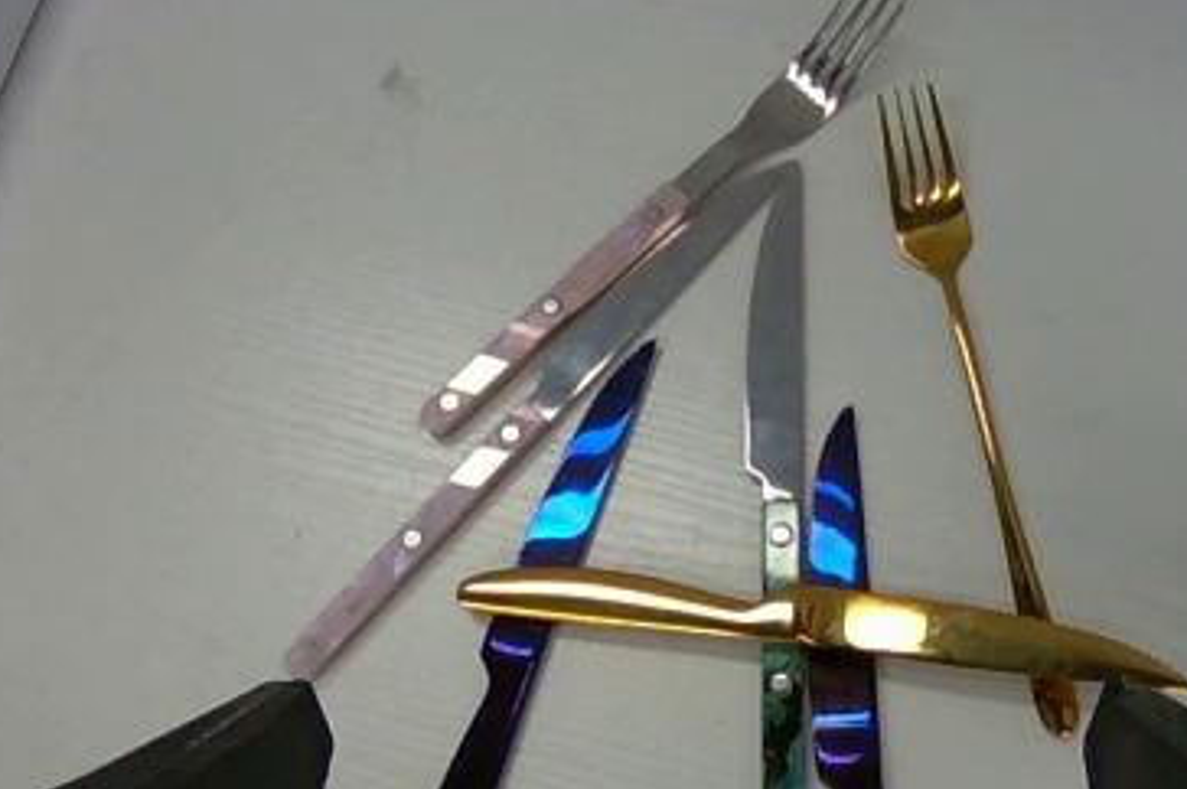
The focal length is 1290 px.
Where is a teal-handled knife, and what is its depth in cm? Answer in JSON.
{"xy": [781, 702], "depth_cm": 37.7}
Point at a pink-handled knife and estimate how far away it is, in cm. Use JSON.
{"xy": [497, 467], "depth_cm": 41.3}
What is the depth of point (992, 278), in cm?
41.0
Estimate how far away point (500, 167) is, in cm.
44.7
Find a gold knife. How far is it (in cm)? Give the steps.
Position in the image: (823, 624)
Edges: (469, 578), (1158, 660)
Size in pixels = sqrt((1158 - 469)**2 + (660 - 578)**2) = 694 px
Physical size ~ 20.6 cm
Distance = focal length * physical size / size in pixels = 1290 * 20.6 / 694 = 38.3 cm
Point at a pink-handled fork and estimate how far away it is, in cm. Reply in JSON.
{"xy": [644, 246], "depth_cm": 42.8}
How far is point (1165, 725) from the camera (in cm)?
12.5
